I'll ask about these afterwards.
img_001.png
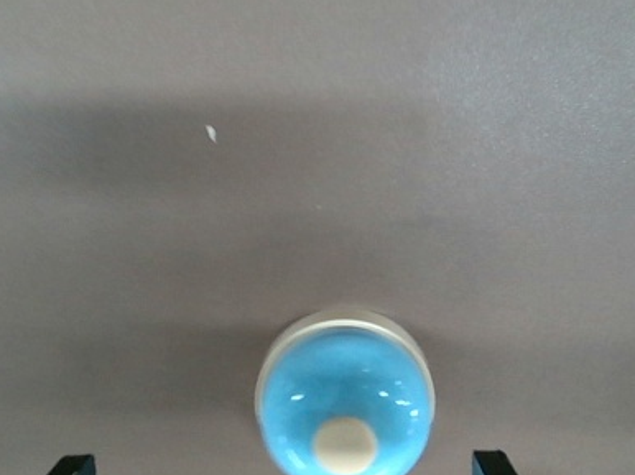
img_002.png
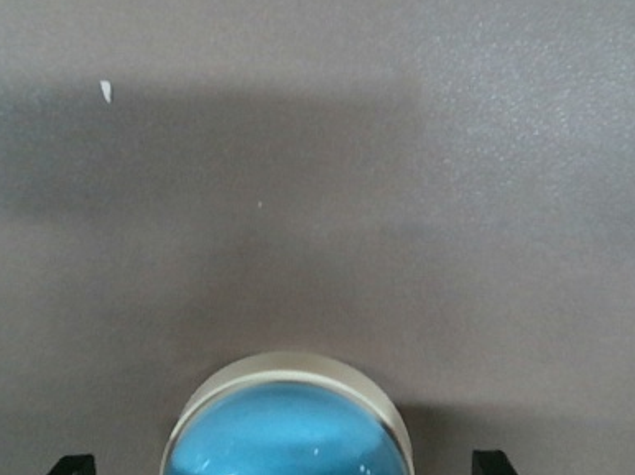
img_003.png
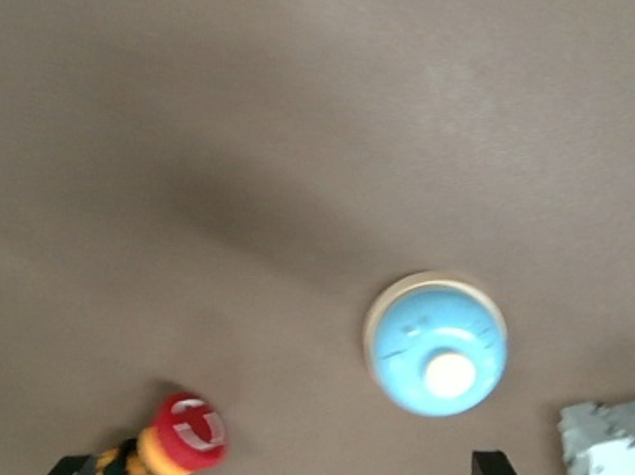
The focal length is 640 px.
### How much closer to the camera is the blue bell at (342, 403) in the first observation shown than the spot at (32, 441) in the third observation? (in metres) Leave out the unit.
0.116

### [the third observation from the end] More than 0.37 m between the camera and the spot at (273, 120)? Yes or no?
No.

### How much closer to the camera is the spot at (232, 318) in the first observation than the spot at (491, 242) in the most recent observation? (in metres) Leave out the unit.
0.054

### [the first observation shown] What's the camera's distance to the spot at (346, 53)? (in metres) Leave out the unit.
0.215

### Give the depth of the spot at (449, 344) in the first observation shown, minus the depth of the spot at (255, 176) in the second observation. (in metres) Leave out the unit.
0.078

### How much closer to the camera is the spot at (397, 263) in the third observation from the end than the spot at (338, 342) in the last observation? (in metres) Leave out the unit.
0.074

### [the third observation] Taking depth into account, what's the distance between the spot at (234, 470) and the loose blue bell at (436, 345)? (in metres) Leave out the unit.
0.129

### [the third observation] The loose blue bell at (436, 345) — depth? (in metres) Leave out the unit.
0.262

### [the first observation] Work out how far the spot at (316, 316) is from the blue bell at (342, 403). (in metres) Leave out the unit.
0.040

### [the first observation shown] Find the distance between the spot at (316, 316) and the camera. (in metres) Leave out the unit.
0.231

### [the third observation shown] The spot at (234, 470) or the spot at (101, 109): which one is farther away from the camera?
spot at (234, 470)

